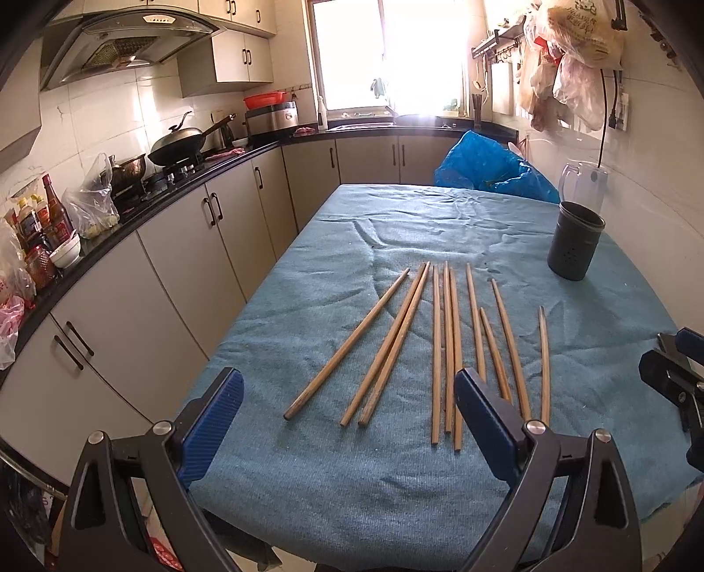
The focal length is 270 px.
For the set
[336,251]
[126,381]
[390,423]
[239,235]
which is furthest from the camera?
[239,235]

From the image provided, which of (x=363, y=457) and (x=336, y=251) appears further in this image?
(x=336, y=251)

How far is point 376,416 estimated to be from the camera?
0.675 ft

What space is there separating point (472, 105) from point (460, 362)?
2028 millimetres

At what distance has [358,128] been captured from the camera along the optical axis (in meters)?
1.426

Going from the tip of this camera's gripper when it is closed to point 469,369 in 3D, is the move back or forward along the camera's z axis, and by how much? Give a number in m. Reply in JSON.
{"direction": "back", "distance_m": 0.026}

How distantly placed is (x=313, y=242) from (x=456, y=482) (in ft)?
1.275

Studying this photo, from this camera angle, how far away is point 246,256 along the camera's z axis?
1325 mm

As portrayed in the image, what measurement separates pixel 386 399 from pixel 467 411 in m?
0.131

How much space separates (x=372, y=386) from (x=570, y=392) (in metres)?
0.203

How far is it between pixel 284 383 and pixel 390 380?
98mm

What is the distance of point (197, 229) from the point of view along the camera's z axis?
0.943m

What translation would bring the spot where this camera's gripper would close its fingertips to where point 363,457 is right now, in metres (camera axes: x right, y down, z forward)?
(0.011, 0.089, 0.048)

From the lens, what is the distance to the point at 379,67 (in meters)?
1.535

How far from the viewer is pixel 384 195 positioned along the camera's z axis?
595mm

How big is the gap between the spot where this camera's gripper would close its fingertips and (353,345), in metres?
0.137

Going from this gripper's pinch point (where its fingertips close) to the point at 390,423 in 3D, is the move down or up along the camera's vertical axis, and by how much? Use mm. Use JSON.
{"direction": "down", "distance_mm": 70}

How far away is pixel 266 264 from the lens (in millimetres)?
1542

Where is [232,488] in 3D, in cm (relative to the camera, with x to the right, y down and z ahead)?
(-9.1, 15.1, 15.5)

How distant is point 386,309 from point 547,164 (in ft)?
3.840

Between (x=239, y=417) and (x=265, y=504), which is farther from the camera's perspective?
(x=239, y=417)

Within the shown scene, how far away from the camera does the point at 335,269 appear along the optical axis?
14.76 inches

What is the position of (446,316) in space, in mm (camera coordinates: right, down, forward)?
(106, 24, 281)

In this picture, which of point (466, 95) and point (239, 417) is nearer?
point (239, 417)

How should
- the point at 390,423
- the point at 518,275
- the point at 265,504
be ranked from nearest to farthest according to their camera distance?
the point at 265,504 → the point at 390,423 → the point at 518,275

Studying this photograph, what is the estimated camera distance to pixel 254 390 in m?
0.231

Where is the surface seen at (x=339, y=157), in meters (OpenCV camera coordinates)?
(-0.060, -0.831, 1.497)
